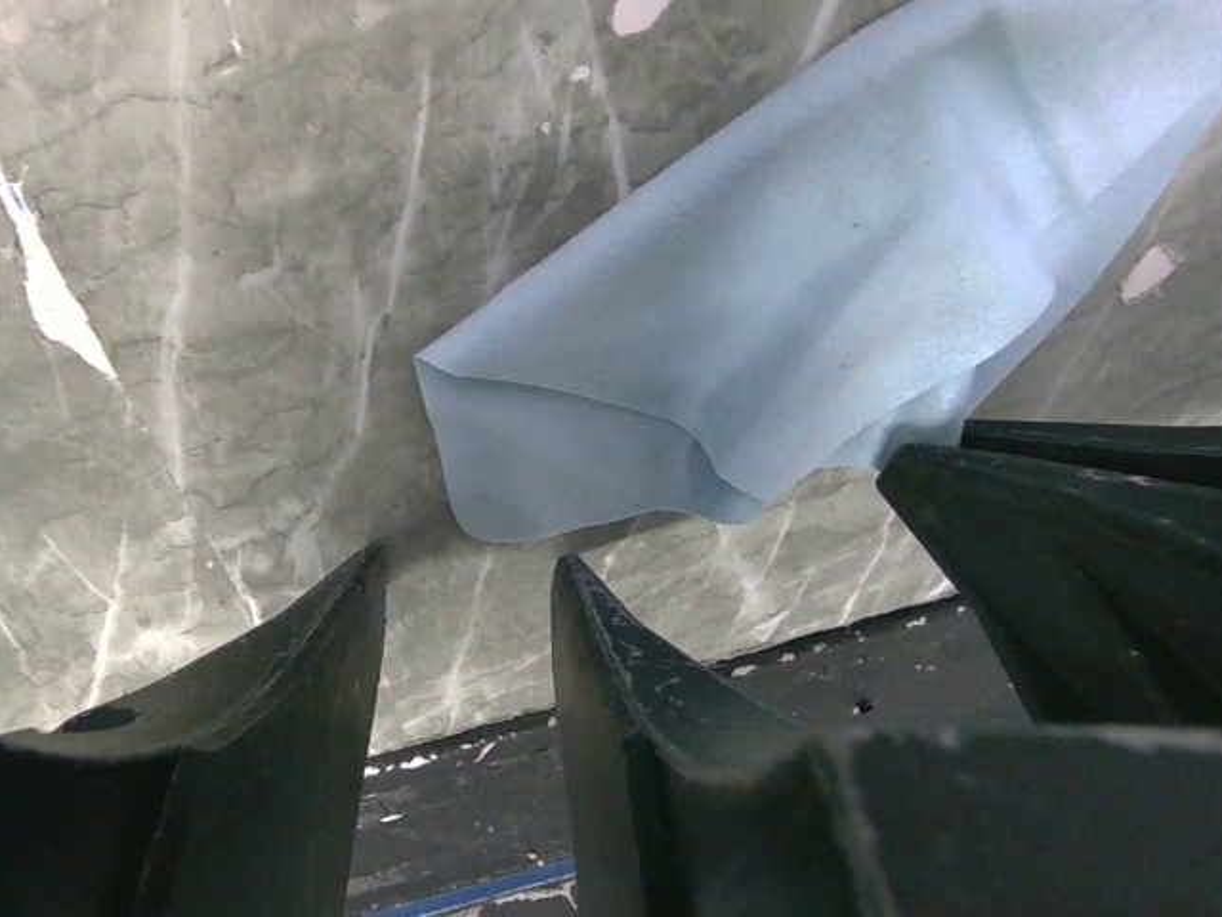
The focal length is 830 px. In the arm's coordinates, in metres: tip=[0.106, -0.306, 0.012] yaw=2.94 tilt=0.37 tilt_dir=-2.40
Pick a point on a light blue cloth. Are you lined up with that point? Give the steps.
Light blue cloth: pixel (774, 325)
Spot straight below the gripper: (462, 546)
Error right in the image ≈ 0.049 m
Error up in the image ≈ 0.044 m
Image right, in the arm's axes = (cos(yaw), sin(yaw)) = (cos(2.94), sin(2.94)) = (-0.980, 0.200)
Image up, in the arm's axes = (-sin(yaw), cos(yaw)) = (-0.200, -0.980)
Move = error right × image right + error up × image up = 0.049 × (-0.980, 0.200) + 0.044 × (-0.200, -0.980) = (-0.057, -0.033) m
Goal = tip + move = (0.106, -0.306) + (-0.057, -0.033) = (0.049, -0.339) m
Length of the move = √((-0.057)² + (-0.033)²) = 0.066 m
Lined up (within 0.02 m)? 0.066 ≥ 0.02, so no
